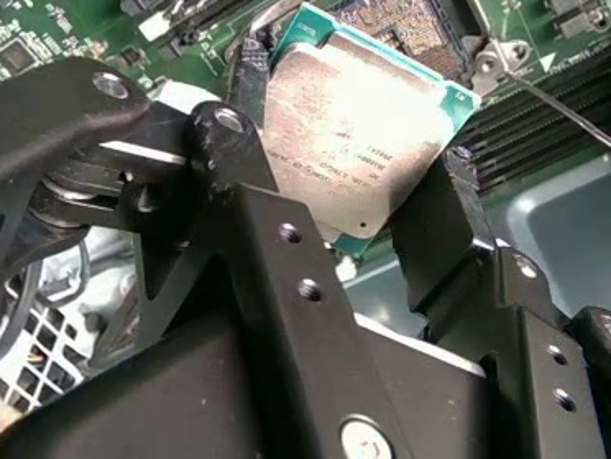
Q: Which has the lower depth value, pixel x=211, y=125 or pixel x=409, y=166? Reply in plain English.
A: Of pixel x=211, y=125 and pixel x=409, y=166, the camera is closer to pixel x=211, y=125.
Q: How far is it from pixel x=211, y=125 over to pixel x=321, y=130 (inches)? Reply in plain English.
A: Straight-line distance, pixel x=211, y=125 to pixel x=321, y=130: 1.3 in.
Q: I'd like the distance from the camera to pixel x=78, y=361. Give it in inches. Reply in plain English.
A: Measured from the camera, pixel x=78, y=361 is 13.2 in away.
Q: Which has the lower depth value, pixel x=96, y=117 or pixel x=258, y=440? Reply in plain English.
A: Between pixel x=96, y=117 and pixel x=258, y=440, the one more in the foreground is pixel x=258, y=440.
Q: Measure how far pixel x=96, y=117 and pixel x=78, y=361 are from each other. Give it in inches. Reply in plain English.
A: The real-world distance between pixel x=96, y=117 and pixel x=78, y=361 is approximately 10.5 in.
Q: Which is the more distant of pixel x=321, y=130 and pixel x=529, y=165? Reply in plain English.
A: When pixel x=321, y=130 and pixel x=529, y=165 are compared by camera distance, the farther is pixel x=529, y=165.
